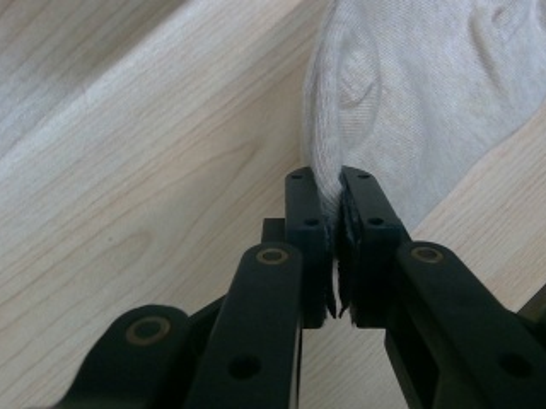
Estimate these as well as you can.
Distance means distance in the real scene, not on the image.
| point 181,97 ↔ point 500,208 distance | 13.1 cm |
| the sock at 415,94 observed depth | 12.5 cm |
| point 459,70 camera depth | 12.9 cm |
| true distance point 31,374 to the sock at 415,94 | 16.2 cm |
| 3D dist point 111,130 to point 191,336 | 8.8 cm |
